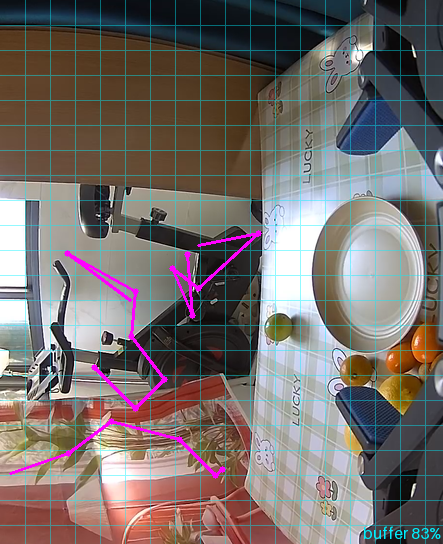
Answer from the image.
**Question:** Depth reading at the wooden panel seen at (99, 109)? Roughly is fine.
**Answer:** It's 62 centimeters away.

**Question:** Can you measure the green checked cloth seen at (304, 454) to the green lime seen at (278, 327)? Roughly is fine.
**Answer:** ~23 centimeters

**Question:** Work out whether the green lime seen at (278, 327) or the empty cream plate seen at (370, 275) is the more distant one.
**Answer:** The green lime is more distant.

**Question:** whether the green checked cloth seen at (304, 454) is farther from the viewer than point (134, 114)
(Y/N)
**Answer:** N

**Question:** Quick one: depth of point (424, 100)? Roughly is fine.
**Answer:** Somewhere near 6 centimeters.

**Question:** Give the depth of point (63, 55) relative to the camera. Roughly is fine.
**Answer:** 54 centimeters from the camera.

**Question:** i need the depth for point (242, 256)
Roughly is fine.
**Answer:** 132 centimeters from the camera.

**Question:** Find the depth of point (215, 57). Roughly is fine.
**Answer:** About 64 centimeters.

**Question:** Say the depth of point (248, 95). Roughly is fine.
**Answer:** The camera is 71 centimeters from point (248, 95).

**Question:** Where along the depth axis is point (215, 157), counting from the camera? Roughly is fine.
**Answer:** About 76 centimeters from the camera.

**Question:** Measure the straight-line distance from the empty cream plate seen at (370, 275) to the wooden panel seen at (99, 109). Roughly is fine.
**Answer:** 56 centimeters

